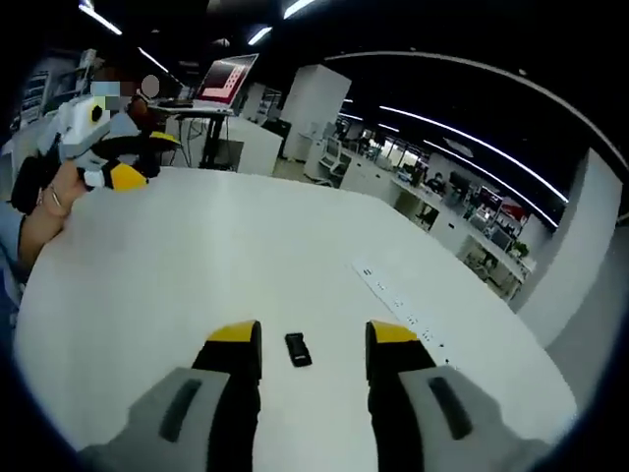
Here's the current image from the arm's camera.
Q: Need to know how much deeper the spot at (414,209) is than the spot at (317,260). Give it in m.
A: 2.518
Q: Estimate how far from the lens the spot at (176,271) is. Give it in m.
A: 0.227
Q: What's the range from the camera to the spot at (311,358)? Give it in m.
A: 0.195
Q: What margin of depth does the spot at (242,158) have over the spot at (215,310)? Give it in m.
A: 1.701
Q: What is the depth value of the spot at (477,221)? Give it in m.
A: 2.886
Q: The spot at (317,260) and the spot at (477,221): distance? Give it in m.
A: 3.882
